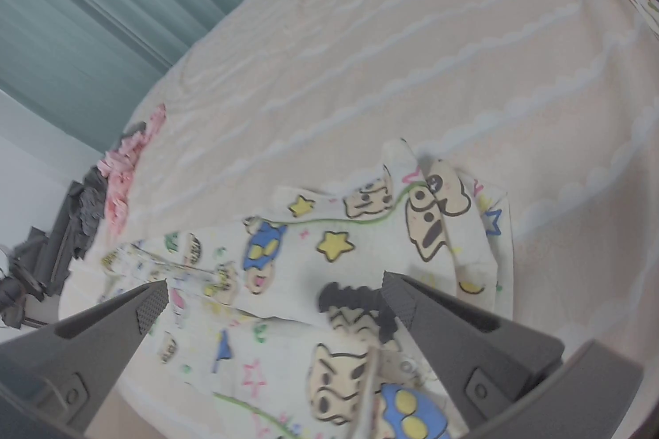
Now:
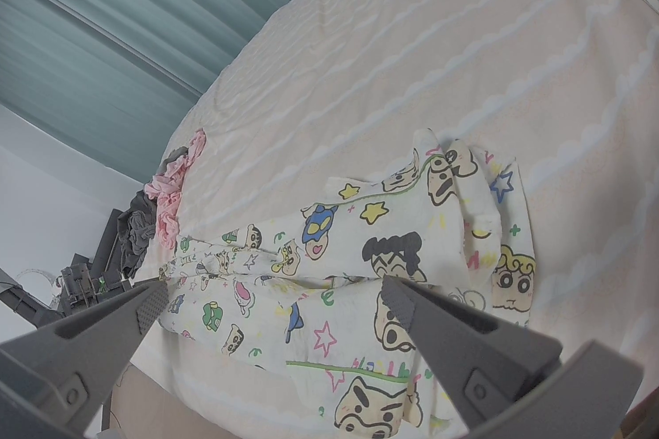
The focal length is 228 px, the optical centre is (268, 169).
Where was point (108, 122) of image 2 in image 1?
[72, 89]
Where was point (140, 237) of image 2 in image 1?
[91, 217]
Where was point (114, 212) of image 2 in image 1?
[73, 184]
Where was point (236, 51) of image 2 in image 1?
[212, 24]
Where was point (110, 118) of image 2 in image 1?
[75, 84]
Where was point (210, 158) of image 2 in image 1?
[165, 137]
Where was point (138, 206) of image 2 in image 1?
[90, 182]
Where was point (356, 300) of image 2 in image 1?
[290, 346]
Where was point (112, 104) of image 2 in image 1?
[77, 69]
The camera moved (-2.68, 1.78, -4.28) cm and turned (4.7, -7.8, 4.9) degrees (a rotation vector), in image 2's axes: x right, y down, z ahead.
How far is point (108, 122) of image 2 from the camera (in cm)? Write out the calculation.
Same point in image 1: (72, 89)
Lens distortion: too large to triangulate
Depth by eye ~ 192.6 cm
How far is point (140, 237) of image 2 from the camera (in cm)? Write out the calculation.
Same point in image 1: (91, 217)
Lens distortion: too large to triangulate
Depth by eye ~ 81.3 cm
